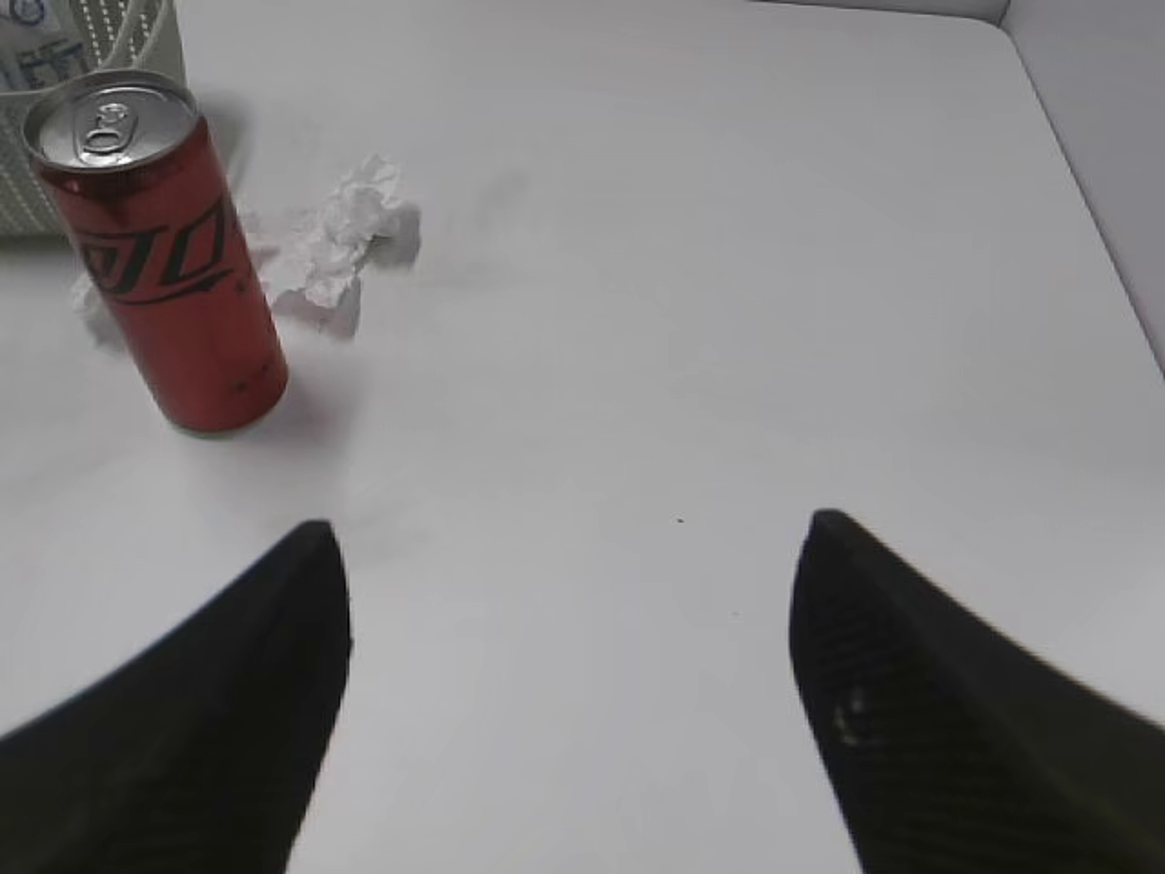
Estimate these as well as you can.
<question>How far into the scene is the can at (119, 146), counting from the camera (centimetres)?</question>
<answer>Estimated at 28.3 centimetres.</answer>
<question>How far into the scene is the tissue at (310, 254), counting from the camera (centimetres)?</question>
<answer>Estimated at 43.5 centimetres.</answer>
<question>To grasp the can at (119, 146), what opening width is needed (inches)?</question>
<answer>Close to 2.1 inches.</answer>
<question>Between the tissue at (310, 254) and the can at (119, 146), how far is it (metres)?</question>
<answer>The distance is about 0.153 metres.</answer>
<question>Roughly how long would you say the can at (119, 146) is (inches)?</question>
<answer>5.7 inches end to end.</answer>
